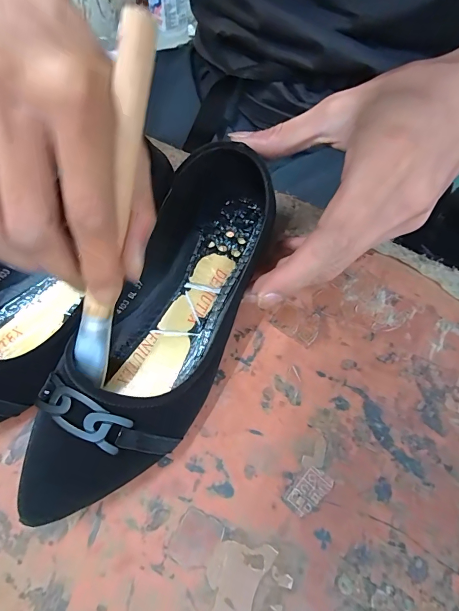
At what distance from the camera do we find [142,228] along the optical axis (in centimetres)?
17.5

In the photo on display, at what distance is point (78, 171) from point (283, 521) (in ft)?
0.668

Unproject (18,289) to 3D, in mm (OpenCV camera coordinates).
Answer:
(-148, -11, 238)

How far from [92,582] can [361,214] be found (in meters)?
0.232

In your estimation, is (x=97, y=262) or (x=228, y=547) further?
(x=228, y=547)

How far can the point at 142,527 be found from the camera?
0.640ft

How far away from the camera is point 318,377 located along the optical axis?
23.1 centimetres

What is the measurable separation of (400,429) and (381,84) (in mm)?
193

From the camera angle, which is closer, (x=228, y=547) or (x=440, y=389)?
(x=228, y=547)

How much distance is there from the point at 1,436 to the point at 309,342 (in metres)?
0.204

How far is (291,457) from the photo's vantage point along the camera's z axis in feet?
0.699

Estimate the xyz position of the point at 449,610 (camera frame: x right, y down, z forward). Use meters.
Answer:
(0.110, 0.154, 0.187)

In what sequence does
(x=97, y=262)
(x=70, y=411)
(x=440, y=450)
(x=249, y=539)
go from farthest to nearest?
(x=440, y=450)
(x=249, y=539)
(x=70, y=411)
(x=97, y=262)

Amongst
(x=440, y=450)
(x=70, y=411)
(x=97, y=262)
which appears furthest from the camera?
(x=440, y=450)

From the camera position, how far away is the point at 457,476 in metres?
0.212

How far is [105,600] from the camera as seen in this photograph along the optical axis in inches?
7.14

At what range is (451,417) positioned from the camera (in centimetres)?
22.5

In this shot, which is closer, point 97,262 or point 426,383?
point 97,262

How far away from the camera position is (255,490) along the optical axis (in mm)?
206

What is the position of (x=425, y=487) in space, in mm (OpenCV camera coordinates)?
(109, 102, 209)

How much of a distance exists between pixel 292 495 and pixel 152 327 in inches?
5.16

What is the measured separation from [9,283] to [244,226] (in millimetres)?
169

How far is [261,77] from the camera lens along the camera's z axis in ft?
1.107
